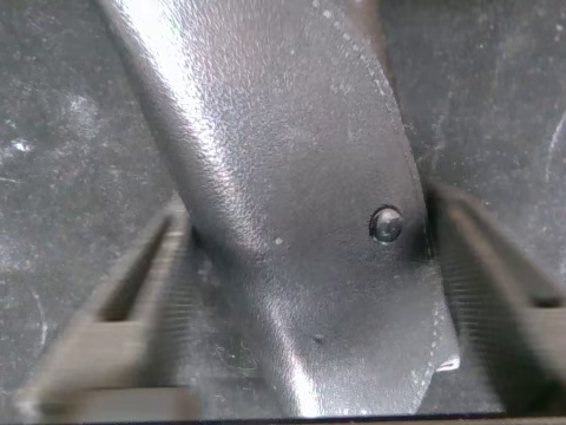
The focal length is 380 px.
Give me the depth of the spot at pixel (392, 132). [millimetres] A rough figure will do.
99
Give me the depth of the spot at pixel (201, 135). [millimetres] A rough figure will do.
91
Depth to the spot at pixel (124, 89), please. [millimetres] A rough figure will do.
113
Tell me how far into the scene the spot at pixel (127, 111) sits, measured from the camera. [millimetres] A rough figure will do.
115
